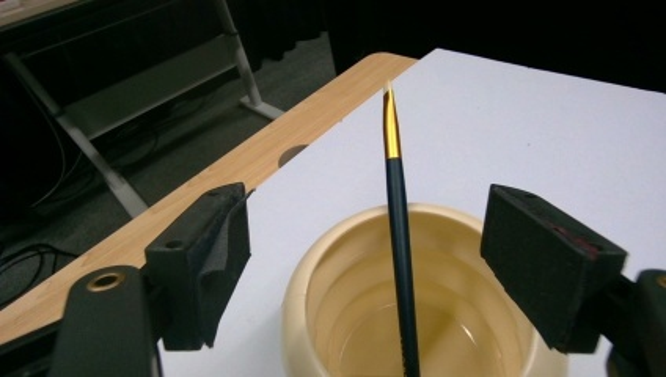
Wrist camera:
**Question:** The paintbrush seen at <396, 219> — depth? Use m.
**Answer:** 0.137

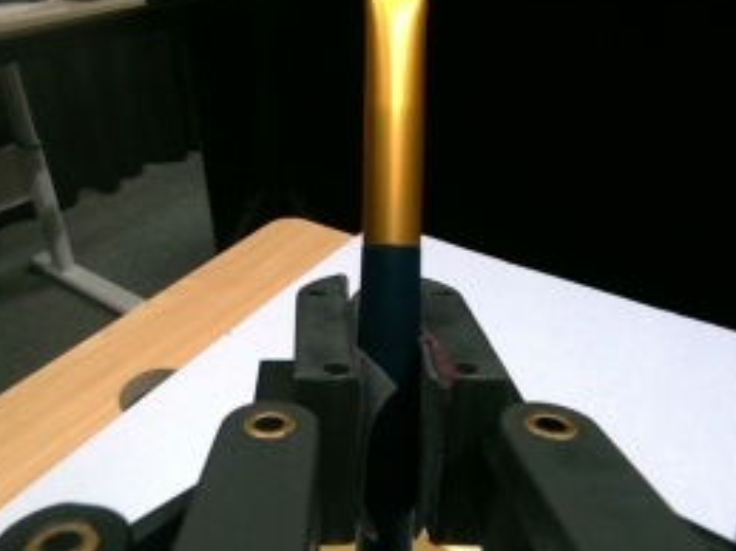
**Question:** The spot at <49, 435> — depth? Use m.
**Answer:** 0.352

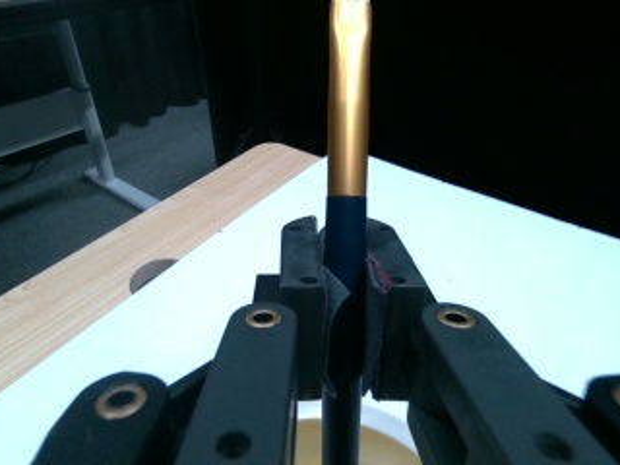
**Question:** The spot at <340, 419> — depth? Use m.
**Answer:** 0.092

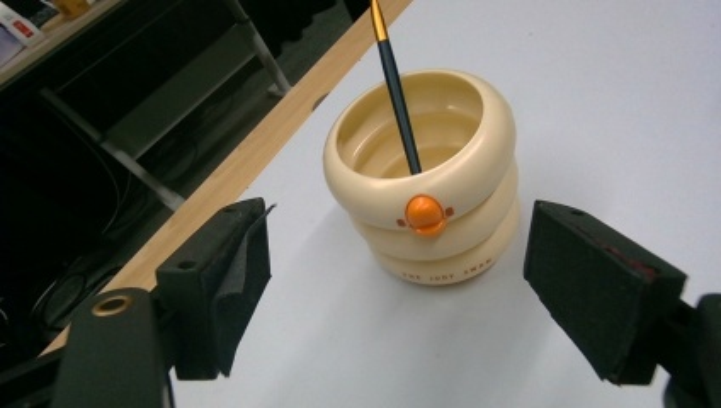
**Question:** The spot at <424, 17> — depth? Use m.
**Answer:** 0.437

